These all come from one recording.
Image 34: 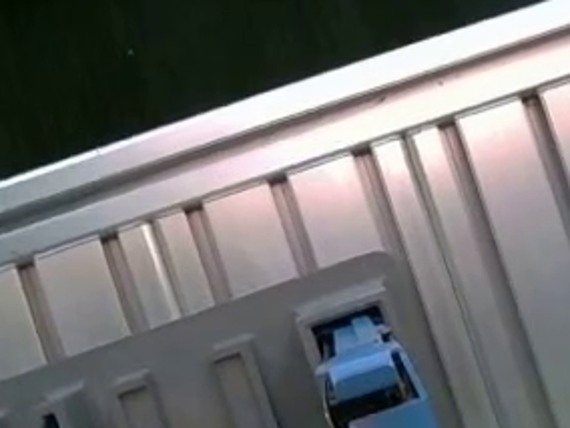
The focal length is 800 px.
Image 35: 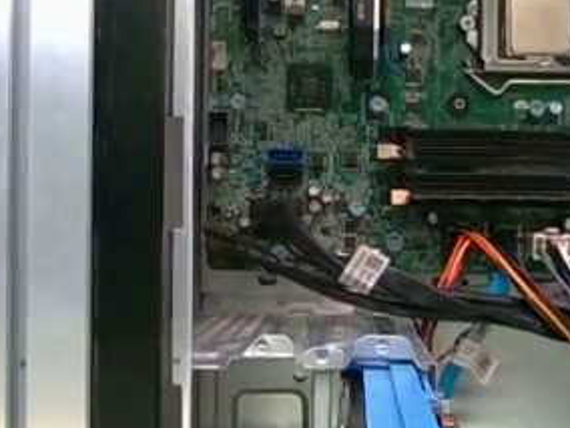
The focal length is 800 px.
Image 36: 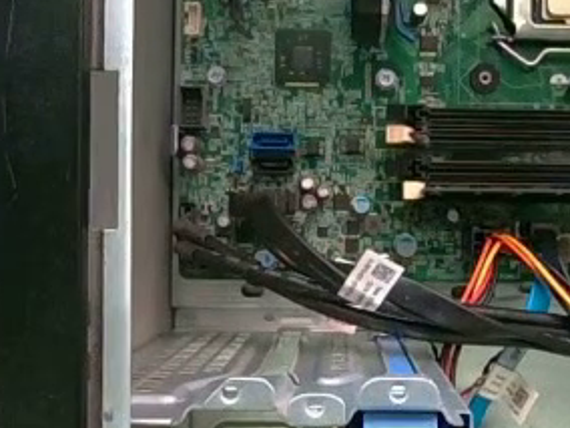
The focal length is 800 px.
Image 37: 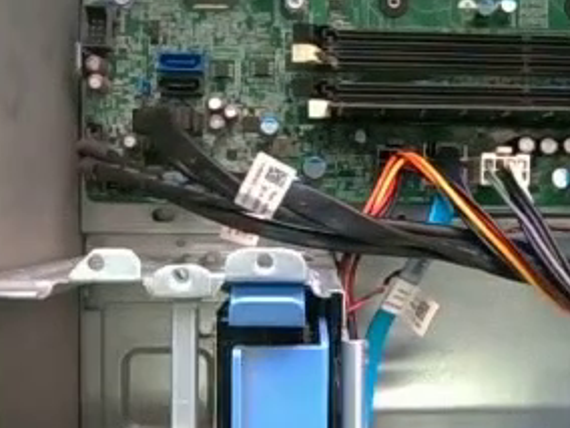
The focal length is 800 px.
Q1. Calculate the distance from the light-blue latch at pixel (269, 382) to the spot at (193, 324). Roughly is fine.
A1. 21 millimeters

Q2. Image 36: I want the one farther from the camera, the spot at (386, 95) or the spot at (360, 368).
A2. the spot at (386, 95)

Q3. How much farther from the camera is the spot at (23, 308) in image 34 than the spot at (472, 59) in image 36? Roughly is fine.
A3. 54 millimeters

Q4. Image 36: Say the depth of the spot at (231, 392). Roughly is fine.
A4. 171 millimeters

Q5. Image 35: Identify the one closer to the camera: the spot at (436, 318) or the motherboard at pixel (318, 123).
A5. the spot at (436, 318)

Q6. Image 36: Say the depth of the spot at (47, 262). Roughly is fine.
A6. 157 millimeters

